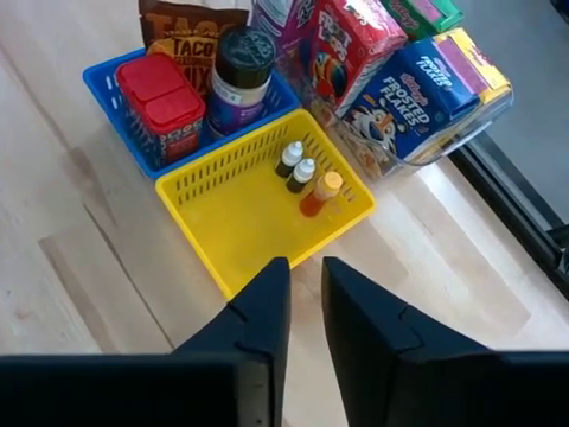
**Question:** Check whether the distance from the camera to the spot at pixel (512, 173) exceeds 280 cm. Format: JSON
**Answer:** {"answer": false}

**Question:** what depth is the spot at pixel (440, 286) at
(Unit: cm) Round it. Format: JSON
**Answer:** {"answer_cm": 38}

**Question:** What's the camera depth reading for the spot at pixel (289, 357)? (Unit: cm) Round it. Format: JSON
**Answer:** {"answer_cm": 32}

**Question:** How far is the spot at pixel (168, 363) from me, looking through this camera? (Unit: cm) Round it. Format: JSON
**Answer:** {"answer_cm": 4}

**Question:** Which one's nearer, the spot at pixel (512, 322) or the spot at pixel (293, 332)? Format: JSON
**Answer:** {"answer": "spot at pixel (293, 332)"}

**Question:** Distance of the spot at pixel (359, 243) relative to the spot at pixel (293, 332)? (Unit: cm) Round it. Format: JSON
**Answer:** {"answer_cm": 11}

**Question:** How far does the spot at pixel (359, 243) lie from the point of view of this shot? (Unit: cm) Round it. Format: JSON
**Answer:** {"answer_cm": 38}

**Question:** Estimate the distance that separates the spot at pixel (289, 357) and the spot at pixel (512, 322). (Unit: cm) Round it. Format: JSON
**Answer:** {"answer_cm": 23}

